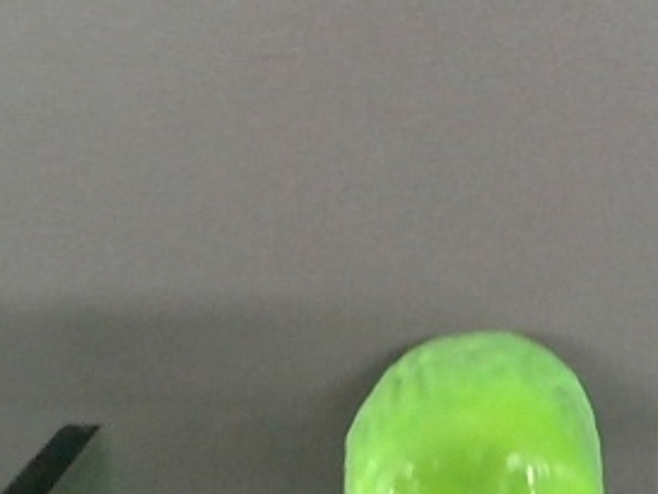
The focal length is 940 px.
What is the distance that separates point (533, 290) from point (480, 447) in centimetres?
6.6

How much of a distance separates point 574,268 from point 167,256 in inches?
4.79

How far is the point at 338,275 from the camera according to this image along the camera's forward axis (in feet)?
0.930

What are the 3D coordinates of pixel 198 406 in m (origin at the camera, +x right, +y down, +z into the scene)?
(-0.039, 0.047, 0.297)

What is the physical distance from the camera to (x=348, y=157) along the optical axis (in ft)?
0.905

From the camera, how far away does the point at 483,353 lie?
0.254m

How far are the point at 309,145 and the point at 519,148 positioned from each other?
0.202 ft

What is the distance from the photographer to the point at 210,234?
286 millimetres

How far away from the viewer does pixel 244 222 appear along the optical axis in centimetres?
28.4

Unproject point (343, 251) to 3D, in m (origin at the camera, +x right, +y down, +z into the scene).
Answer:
(0.005, 0.001, 0.282)

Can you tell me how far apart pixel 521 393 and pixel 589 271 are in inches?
2.19

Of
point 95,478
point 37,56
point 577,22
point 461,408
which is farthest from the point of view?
point 37,56

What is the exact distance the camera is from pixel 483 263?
10.90 inches

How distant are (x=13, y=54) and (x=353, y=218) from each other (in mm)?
112

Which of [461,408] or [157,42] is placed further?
[157,42]

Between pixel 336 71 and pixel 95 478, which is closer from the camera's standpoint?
pixel 95 478

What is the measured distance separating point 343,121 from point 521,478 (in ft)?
0.368

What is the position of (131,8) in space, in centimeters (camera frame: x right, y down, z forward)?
(-5.8, -7.1, 27.5)

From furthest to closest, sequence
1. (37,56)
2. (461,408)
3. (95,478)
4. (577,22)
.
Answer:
(37,56)
(577,22)
(461,408)
(95,478)

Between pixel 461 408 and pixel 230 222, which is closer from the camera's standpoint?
pixel 461 408

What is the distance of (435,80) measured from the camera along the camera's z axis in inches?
10.54

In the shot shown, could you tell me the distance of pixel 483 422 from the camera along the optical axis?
22.9cm

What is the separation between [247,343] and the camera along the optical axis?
0.291m
